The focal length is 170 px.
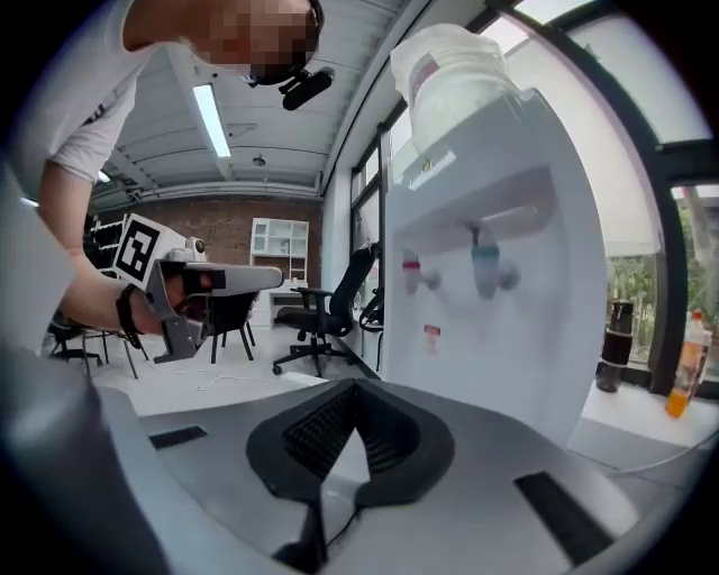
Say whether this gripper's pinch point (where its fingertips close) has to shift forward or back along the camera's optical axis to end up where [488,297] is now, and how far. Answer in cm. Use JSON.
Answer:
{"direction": "forward", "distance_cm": 5.4}

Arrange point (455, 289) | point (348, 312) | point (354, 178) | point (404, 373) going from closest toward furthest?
point (455, 289), point (404, 373), point (348, 312), point (354, 178)

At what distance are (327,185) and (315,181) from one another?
283mm

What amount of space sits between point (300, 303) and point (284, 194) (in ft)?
7.140

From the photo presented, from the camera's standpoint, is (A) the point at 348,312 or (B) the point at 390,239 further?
(A) the point at 348,312

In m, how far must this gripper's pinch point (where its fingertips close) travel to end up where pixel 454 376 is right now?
0.168

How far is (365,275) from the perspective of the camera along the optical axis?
4.461 feet

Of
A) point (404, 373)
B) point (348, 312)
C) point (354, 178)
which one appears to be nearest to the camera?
point (404, 373)

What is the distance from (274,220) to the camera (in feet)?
9.052

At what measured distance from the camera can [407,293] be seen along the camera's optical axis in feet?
0.922

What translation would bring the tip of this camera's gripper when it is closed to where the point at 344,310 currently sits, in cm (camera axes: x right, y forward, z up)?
(-12.3, 122.2, -9.8)

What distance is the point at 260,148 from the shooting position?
196.6cm

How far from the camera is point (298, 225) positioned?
2.942 m

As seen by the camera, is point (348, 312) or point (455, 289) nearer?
point (455, 289)

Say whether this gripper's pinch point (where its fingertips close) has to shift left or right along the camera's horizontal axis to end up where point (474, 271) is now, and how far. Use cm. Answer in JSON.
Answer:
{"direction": "right", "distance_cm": 13.9}

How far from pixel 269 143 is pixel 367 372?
3.273 m

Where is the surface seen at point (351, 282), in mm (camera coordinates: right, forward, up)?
(-83, 1437, 77)

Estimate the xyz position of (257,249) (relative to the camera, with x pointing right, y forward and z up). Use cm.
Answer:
(-180.0, 265.7, 72.9)

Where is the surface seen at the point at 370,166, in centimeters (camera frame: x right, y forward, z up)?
(12.9, 201.8, 171.4)

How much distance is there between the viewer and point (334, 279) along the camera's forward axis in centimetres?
232.2

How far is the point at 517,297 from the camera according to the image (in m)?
0.130

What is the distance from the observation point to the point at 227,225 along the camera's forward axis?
2647 millimetres

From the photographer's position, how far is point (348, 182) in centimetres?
236.0

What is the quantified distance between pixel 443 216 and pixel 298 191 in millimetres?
3463

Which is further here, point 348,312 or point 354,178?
point 354,178

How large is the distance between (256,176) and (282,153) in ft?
2.933

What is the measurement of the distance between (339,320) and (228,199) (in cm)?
347.0
